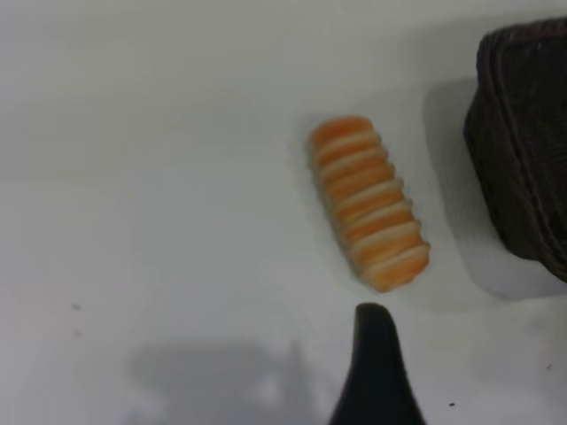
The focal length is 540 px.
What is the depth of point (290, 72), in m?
0.496
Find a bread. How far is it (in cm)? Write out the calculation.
Position in the image: (378, 227)
Opposite edges: (331, 119), (403, 283)
Size in pixels = √((403 − 331)² + (283 − 119)²) = 179 px
True size ≈ 14.6 cm
Depth = focal length × true size ÷ size in pixels = 540 × 14.6 ÷ 179 = 44.0 cm
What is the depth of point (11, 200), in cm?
43.6
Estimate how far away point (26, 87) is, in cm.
46.4
